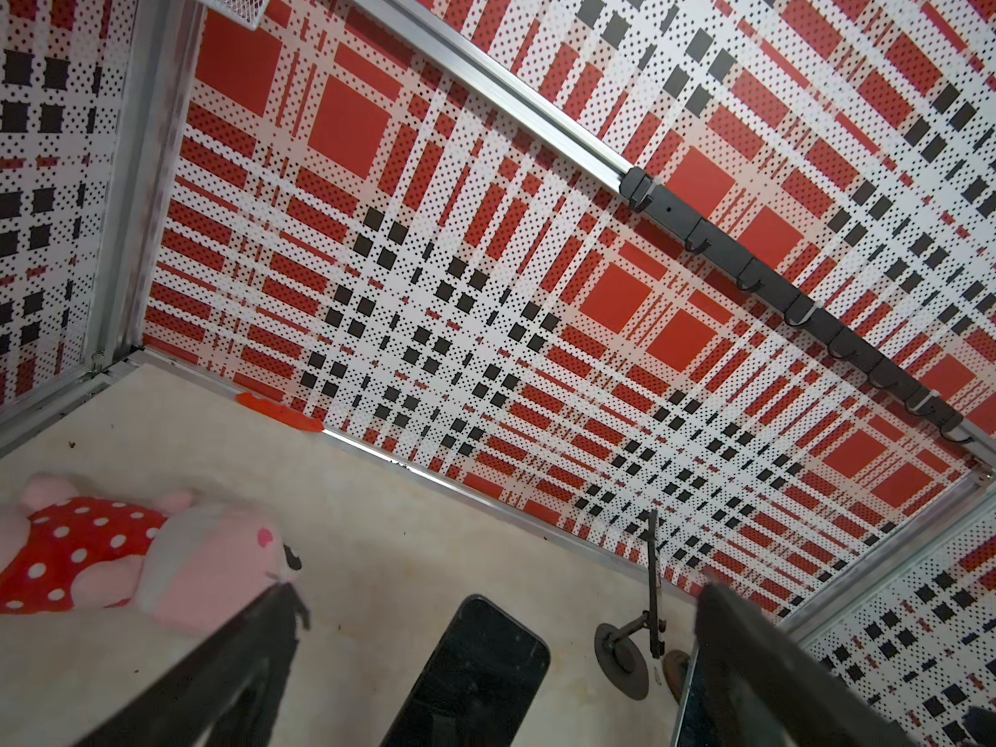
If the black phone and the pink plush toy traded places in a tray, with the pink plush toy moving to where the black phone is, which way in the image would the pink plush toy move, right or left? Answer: right
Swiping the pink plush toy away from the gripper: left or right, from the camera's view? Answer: left
